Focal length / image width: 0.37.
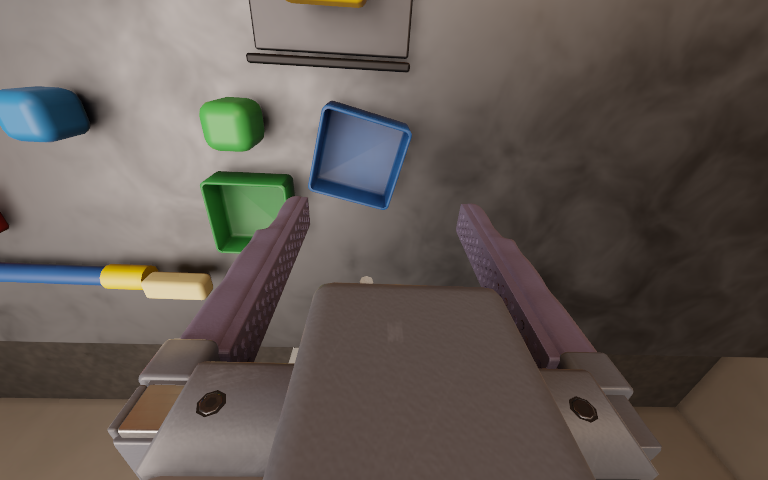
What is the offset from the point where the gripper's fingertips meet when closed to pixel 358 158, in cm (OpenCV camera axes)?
(-2.3, -5.8, 10.3)

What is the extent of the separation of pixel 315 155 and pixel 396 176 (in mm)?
66

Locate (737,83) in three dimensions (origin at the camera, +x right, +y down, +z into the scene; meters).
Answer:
(0.285, -0.126, 0.248)

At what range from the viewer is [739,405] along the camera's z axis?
1504 mm

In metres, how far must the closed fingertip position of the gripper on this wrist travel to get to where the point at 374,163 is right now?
0.118

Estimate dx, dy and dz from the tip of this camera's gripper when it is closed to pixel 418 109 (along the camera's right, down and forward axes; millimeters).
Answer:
(28, -94, 86)

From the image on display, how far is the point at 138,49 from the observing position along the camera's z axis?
22.9 cm

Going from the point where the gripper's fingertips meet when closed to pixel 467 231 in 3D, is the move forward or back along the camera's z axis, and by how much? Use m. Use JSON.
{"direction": "back", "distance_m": 0.018}

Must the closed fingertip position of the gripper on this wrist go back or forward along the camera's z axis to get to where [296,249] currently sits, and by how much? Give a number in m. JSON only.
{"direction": "back", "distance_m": 0.028}

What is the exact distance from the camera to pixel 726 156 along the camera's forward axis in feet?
0.915

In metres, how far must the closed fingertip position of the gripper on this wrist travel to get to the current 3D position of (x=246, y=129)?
0.130

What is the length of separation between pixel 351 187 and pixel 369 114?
0.223 ft

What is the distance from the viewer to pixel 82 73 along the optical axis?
0.236 meters

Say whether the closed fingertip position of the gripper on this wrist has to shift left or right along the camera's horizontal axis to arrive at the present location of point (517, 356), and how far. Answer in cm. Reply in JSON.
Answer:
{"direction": "right", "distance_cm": 1.7}

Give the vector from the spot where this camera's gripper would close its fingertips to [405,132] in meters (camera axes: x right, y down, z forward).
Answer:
(0.018, -0.076, 0.089)

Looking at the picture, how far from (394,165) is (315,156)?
0.070 metres

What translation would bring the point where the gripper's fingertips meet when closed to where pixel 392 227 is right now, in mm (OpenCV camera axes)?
(8, 2, 142)

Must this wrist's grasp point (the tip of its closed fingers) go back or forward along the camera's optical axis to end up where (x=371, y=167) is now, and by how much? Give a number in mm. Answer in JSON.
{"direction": "forward", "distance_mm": 107}

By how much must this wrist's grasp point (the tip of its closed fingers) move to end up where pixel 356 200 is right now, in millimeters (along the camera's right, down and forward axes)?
(-24, -20, 95)

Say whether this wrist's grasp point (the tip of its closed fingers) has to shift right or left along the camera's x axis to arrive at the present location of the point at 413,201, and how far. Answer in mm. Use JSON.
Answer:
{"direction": "right", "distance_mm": 28}
